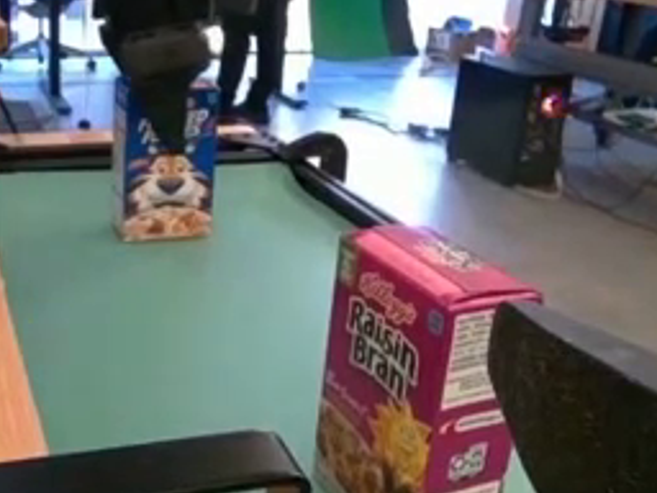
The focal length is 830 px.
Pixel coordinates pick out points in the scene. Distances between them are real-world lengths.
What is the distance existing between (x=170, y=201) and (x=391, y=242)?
311 mm

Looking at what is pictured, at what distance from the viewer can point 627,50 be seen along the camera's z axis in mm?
4014

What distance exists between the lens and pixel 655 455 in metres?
0.087

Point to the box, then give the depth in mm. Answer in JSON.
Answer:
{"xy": [165, 178], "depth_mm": 614}

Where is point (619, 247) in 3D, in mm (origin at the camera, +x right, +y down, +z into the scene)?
(1049, 0, 3410)

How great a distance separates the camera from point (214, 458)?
113mm

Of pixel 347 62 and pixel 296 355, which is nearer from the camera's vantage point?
pixel 296 355

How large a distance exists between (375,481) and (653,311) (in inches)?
107.68

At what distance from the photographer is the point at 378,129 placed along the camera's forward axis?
4549mm

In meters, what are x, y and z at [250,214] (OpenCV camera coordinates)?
(-0.069, -0.027, 0.719)

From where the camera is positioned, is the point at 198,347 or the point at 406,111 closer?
the point at 198,347

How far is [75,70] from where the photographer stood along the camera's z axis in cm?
440.7

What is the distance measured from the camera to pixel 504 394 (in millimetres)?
114

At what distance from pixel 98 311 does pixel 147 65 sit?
0.164m

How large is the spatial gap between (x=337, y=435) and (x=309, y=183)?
450 mm

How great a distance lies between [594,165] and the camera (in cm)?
397.8

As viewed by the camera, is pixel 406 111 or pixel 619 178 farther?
pixel 406 111

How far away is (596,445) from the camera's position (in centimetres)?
9.6
